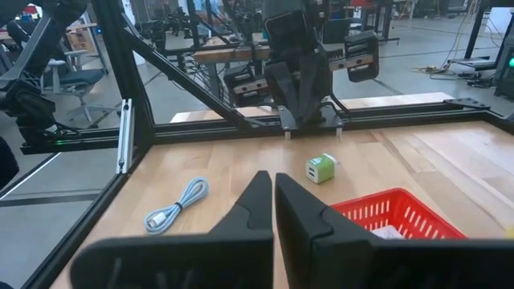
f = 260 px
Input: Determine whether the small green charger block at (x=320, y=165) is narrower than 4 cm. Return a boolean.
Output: False
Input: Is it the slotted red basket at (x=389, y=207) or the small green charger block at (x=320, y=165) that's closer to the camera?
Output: slotted red basket
